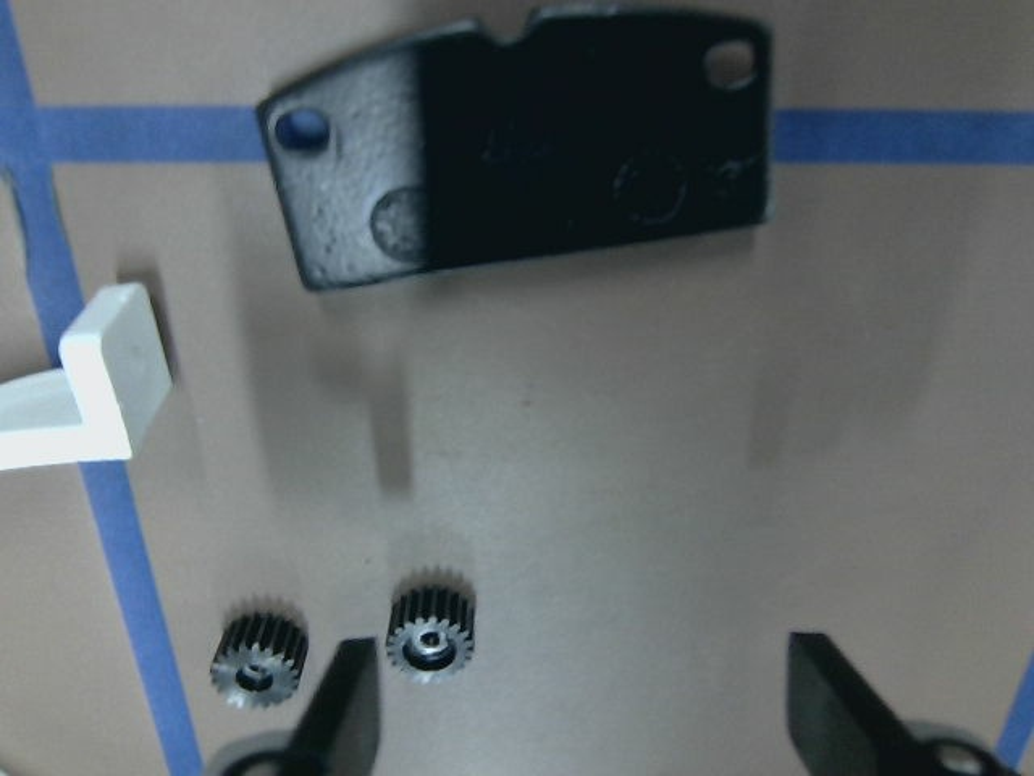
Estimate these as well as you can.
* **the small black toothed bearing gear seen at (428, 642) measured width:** 2.1 cm
